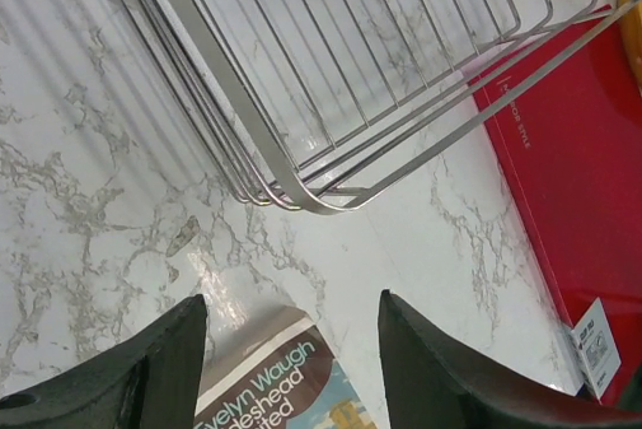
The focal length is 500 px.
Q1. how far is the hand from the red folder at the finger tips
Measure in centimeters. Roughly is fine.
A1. 39 centimeters.

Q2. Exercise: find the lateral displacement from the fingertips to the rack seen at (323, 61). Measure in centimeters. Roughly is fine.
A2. Right 2 centimeters.

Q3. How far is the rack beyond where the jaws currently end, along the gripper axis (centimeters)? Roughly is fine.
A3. 22 centimeters.

